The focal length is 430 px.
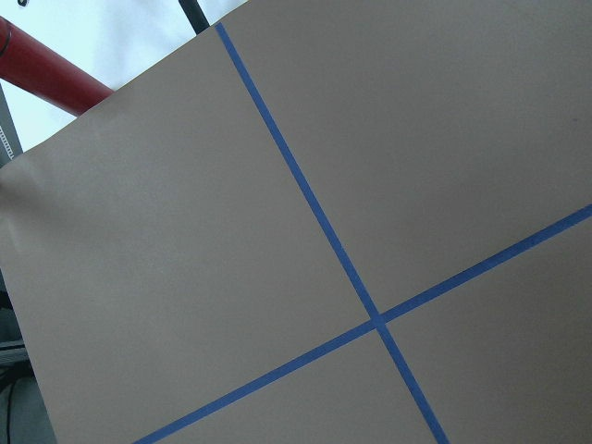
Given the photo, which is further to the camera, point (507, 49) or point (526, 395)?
point (507, 49)

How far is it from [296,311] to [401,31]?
12.63 inches

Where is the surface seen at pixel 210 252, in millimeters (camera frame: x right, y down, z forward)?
(-97, 31, 486)

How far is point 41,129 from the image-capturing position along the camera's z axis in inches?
25.83

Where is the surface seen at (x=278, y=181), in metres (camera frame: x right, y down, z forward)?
(-0.020, -0.047, 0.477)

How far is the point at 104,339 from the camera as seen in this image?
0.503m

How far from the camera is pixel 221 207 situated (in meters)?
0.490

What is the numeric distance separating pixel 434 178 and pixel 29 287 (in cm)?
50.3

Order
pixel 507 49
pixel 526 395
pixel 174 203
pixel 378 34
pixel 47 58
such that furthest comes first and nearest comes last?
pixel 47 58 → pixel 174 203 → pixel 378 34 → pixel 507 49 → pixel 526 395

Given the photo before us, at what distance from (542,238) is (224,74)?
1.269 ft

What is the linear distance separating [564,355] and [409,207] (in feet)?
0.627

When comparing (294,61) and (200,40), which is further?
(200,40)

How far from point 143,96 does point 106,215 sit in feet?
0.511

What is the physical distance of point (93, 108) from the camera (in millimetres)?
557

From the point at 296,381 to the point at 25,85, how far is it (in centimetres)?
48.7

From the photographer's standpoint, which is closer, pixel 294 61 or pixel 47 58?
pixel 294 61

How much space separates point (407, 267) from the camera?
0.428 meters

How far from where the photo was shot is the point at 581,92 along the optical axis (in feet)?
1.348

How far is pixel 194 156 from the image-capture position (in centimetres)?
50.8

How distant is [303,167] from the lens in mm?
472

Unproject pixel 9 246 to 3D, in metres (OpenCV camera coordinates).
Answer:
(-0.373, 0.029, 0.558)

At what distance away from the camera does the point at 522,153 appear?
1.367ft

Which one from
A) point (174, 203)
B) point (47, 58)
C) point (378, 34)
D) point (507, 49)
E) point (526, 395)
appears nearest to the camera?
point (526, 395)
